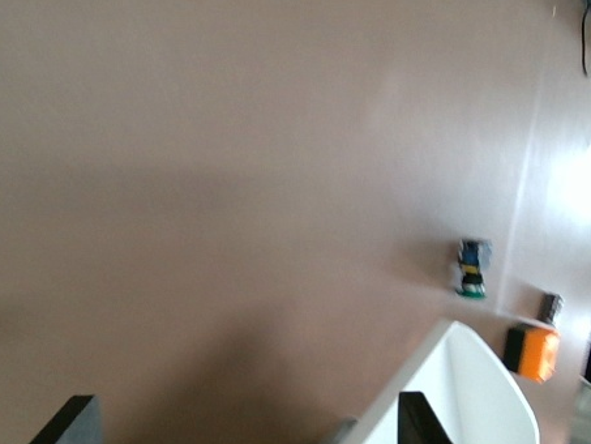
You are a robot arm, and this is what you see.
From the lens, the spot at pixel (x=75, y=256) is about 30 centimetres away.
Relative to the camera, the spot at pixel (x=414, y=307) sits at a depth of 63 centimetres.
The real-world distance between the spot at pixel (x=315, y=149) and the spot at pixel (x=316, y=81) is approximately 6 centimetres.
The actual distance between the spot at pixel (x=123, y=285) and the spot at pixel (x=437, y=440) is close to 25 centimetres.
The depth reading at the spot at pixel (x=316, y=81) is 42 centimetres.
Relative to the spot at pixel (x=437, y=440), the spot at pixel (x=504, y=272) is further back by 73 centimetres.
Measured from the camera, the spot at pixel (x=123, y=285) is 33 centimetres away.
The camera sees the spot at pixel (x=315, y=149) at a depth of 44 centimetres.
